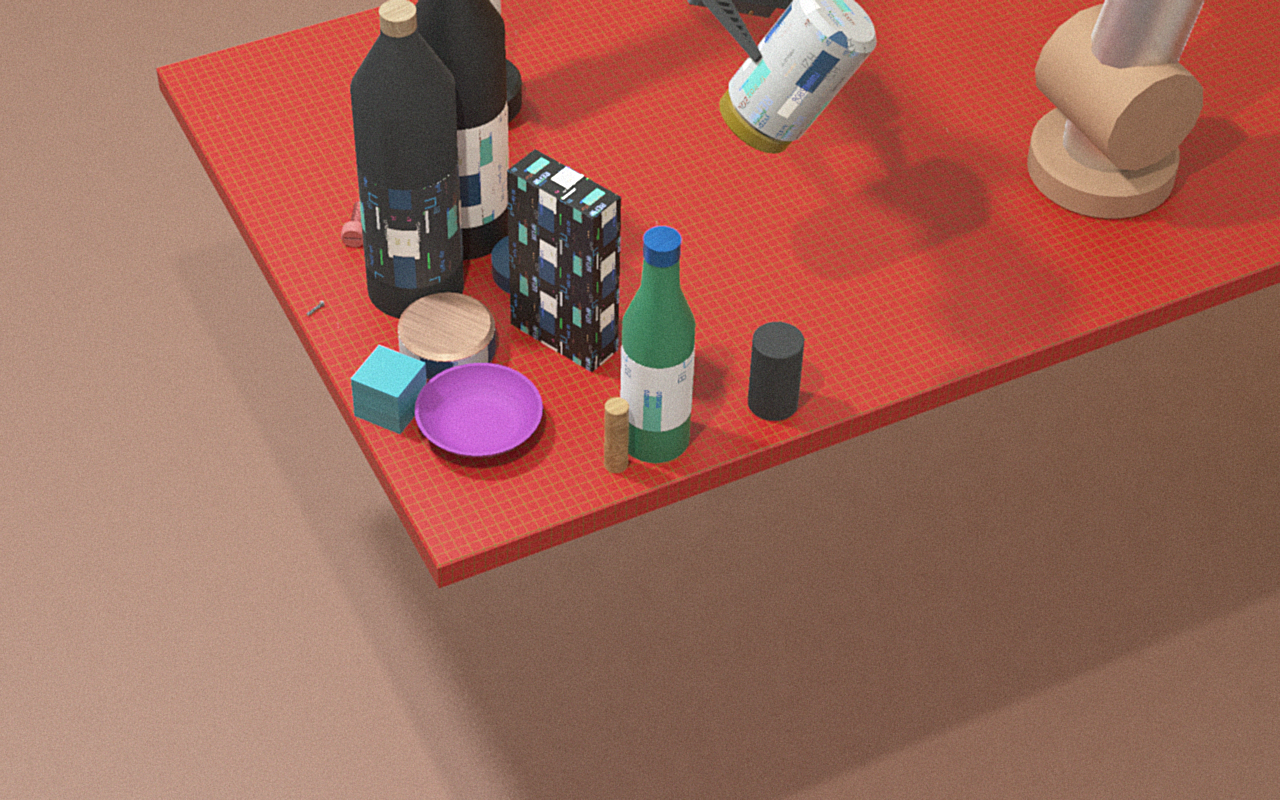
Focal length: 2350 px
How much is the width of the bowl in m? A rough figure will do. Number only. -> 0.1
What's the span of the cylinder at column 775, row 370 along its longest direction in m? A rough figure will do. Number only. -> 0.1
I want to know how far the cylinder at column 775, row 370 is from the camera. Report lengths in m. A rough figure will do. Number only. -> 2.0
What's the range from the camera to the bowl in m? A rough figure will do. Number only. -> 2.0
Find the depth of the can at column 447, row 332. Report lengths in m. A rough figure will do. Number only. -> 2.0
